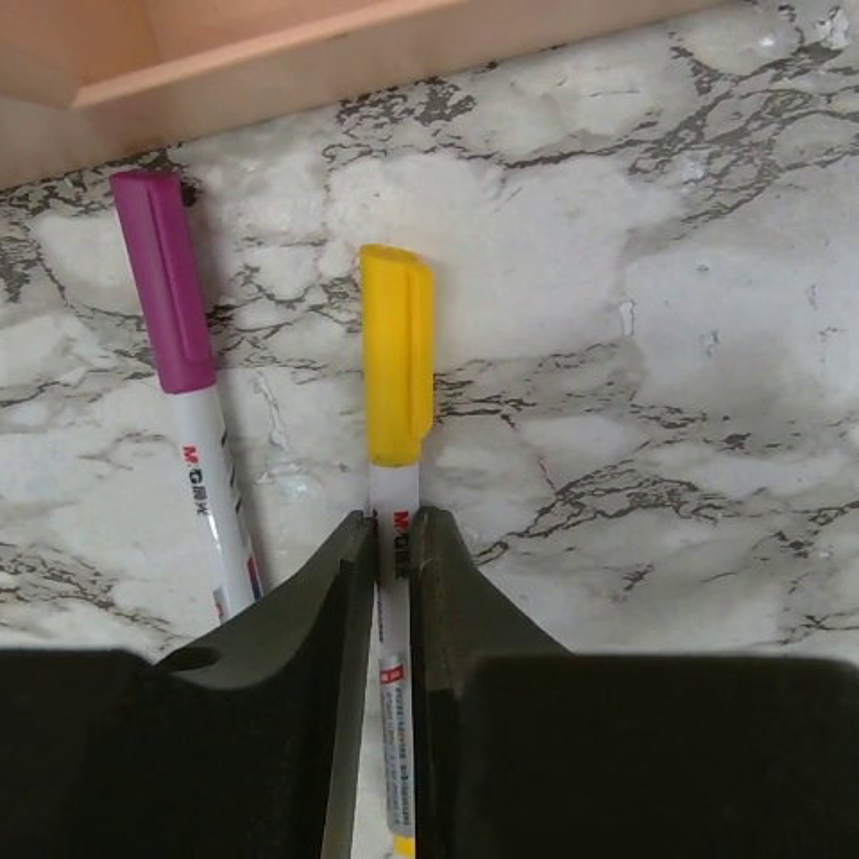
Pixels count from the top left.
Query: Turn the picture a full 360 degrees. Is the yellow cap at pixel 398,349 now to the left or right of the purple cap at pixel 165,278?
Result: right
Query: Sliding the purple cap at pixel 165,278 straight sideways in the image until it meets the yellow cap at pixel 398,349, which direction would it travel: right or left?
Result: right
